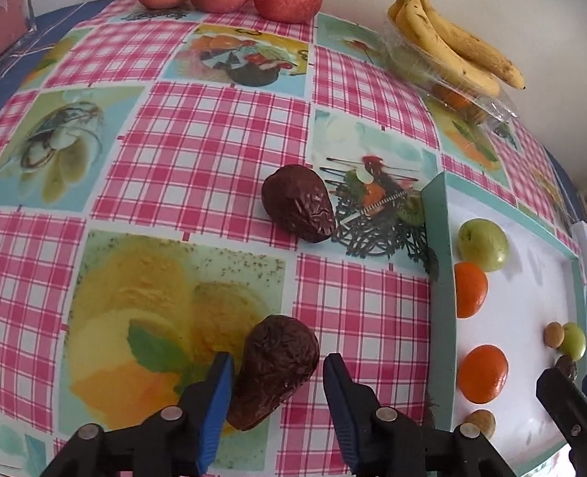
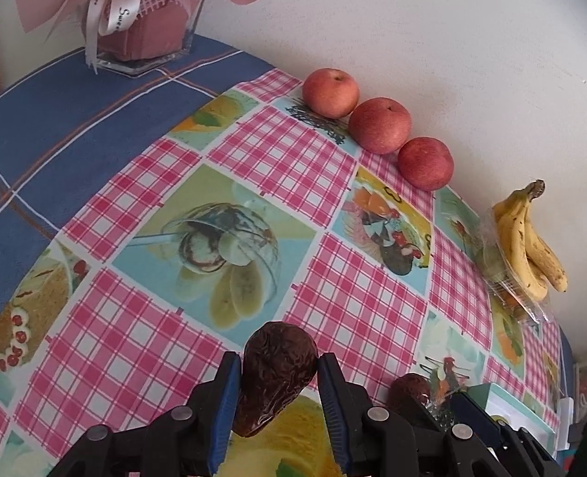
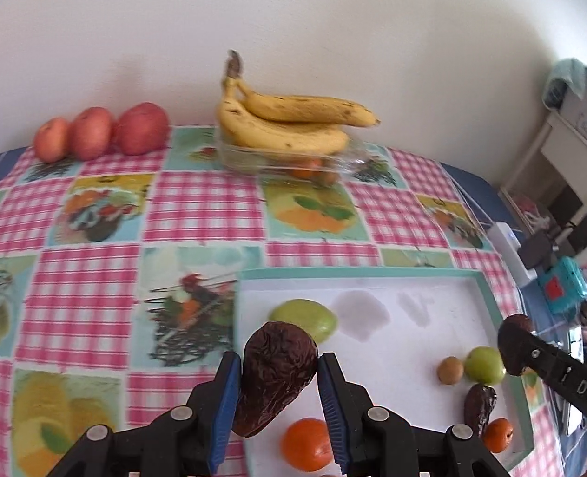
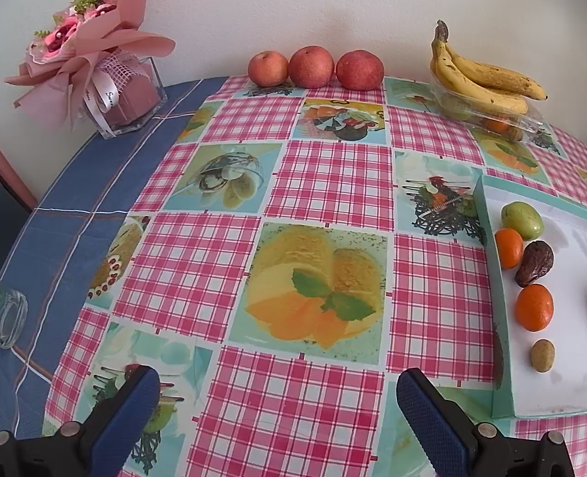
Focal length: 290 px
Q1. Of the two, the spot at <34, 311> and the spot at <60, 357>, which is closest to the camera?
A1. The spot at <60, 357>.

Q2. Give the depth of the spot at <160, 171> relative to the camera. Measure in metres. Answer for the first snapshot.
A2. 0.154m.

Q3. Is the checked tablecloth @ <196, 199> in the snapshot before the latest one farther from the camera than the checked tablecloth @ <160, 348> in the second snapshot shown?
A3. Yes.

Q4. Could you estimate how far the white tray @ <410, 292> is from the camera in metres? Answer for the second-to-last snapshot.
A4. 0.281m.

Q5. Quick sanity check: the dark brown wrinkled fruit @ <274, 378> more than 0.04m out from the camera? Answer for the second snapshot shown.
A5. Yes.

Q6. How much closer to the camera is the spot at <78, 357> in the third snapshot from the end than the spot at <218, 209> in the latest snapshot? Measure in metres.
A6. 0.159m.

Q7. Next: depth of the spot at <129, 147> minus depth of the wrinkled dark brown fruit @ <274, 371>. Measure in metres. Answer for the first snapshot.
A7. 0.049m.

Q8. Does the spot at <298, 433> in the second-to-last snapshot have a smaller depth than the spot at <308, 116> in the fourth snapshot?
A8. Yes.

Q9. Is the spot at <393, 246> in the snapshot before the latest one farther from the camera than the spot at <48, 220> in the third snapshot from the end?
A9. Yes.

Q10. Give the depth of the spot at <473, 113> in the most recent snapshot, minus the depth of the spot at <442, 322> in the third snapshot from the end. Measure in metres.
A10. 0.065m.

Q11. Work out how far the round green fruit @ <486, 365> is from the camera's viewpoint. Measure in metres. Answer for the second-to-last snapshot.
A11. 0.208m.

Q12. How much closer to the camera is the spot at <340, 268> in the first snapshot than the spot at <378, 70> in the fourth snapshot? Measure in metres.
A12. 0.220m.

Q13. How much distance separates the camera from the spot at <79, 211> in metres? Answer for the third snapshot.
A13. 0.252m.

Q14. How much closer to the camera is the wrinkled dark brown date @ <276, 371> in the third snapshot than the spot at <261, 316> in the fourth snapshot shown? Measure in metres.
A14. 0.108m.

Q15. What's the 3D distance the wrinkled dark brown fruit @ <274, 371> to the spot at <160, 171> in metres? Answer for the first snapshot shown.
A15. 0.128m.

